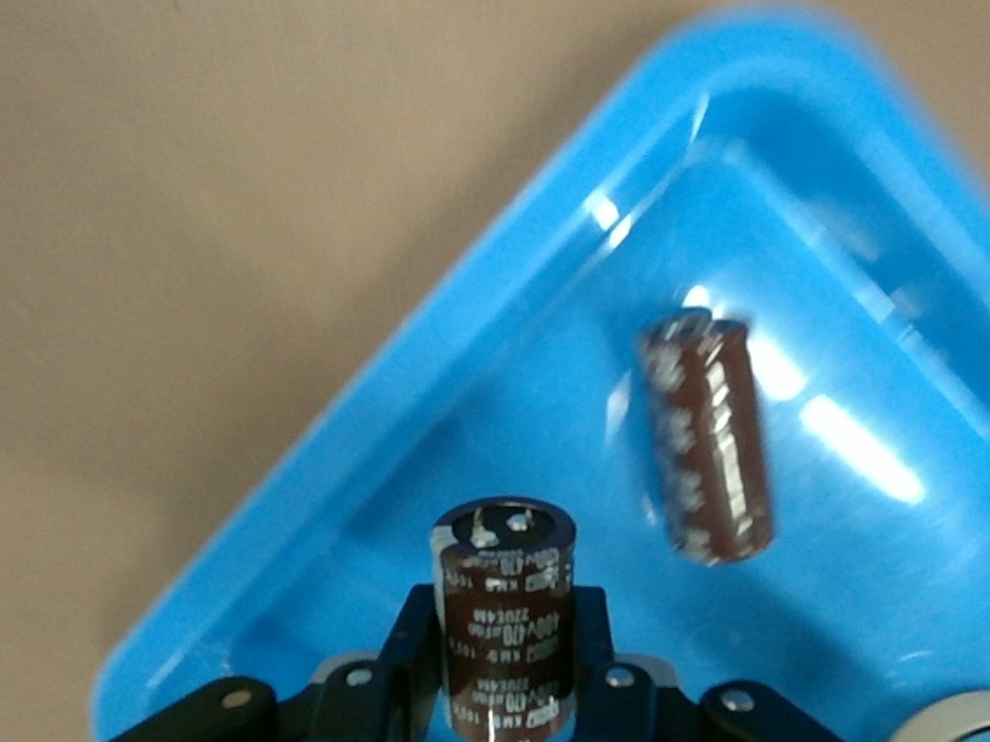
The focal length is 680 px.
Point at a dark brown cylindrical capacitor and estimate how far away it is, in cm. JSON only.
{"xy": [503, 613], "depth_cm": 13.0}
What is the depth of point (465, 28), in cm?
16.7
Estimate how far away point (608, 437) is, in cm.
19.4
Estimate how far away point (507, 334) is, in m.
0.18
